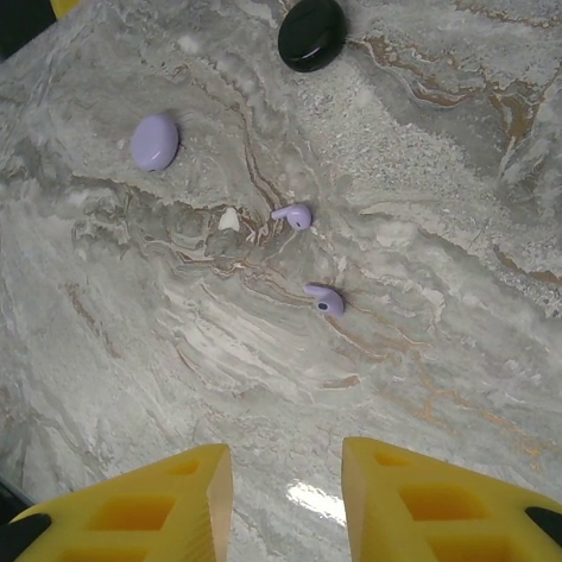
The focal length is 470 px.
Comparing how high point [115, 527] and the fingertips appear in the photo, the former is lower.
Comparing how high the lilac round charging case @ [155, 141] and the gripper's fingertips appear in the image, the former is higher.
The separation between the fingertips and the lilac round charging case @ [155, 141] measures 349mm.
